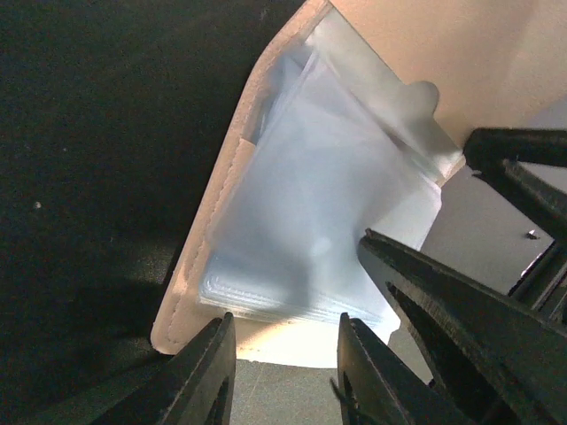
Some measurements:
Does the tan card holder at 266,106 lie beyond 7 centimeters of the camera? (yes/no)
Yes

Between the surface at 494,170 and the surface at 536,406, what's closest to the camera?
The surface at 536,406

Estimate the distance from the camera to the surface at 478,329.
7.6 centimeters

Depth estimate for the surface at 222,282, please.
9.0 centimeters

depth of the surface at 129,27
7.5 centimeters

